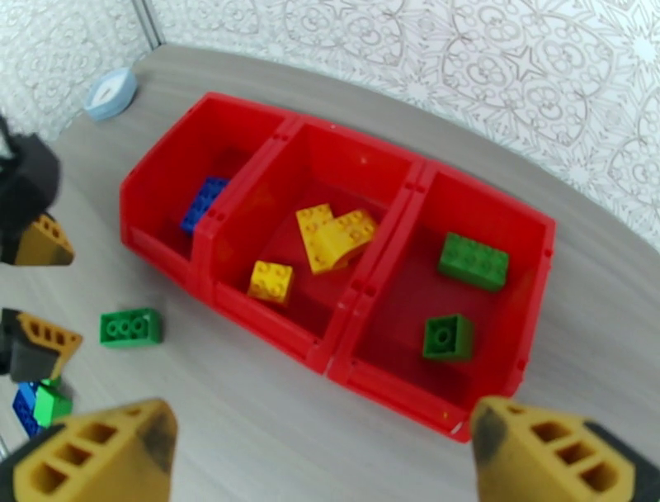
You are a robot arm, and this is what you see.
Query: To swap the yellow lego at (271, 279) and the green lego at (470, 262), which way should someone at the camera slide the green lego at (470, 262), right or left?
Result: Left
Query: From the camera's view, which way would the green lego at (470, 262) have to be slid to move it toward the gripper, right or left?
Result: Left
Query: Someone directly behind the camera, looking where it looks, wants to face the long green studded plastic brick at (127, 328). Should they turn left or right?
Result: Left
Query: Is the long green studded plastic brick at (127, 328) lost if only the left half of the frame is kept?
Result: No
